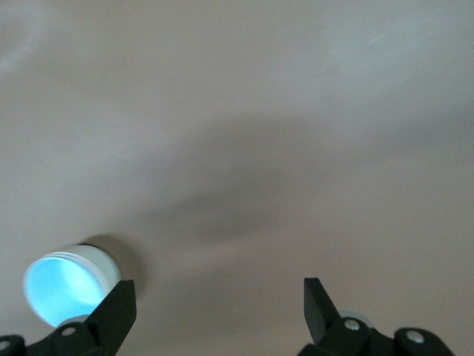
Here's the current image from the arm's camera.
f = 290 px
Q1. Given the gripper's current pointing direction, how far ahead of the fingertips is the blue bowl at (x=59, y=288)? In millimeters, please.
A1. Approximately 238 millimeters

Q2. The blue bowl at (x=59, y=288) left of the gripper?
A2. Yes

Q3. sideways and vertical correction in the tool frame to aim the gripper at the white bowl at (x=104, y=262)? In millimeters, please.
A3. Left 179 millimeters, down 86 millimeters

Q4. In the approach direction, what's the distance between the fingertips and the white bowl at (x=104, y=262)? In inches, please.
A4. Approximately 9.3 inches

